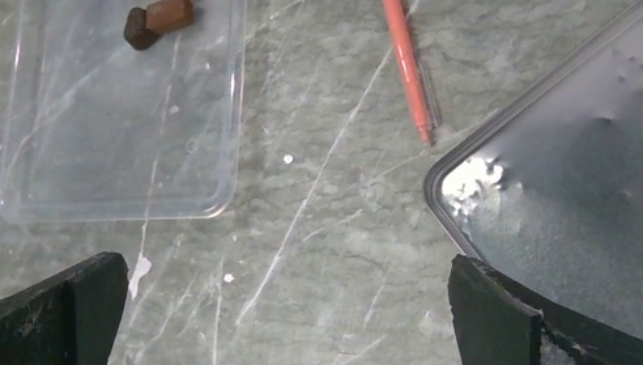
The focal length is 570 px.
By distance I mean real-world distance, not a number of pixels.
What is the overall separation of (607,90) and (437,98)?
9.6 cm

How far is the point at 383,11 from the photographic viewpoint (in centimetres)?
38.1

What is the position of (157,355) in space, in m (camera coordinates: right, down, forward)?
(-0.123, 0.129, 0.418)

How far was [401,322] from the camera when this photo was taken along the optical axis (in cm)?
34.9

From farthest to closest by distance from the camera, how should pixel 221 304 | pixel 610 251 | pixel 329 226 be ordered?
pixel 221 304 → pixel 329 226 → pixel 610 251

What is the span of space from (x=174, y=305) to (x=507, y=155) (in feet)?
0.846

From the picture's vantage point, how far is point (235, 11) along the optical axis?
438mm

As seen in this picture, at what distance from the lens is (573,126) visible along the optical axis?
327 mm

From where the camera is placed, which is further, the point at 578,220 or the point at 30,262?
the point at 30,262

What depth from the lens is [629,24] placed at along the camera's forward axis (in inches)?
12.74

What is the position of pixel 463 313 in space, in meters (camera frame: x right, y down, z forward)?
(0.034, 0.031, 0.136)

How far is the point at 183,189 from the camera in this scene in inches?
17.00

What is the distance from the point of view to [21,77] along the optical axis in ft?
1.734

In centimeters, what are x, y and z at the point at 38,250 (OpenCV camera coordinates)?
(-24.7, 5.9, 48.6)

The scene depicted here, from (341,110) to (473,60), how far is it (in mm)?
91

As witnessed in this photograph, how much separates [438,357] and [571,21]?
213 millimetres

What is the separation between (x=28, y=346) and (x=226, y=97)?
13.63 inches

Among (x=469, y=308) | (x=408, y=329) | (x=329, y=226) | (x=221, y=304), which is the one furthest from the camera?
(x=221, y=304)

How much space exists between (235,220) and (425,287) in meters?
0.145

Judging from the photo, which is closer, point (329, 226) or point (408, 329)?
point (408, 329)

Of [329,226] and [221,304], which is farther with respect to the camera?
[221,304]

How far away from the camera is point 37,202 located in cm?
49.4

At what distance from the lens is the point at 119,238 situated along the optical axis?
0.450 meters
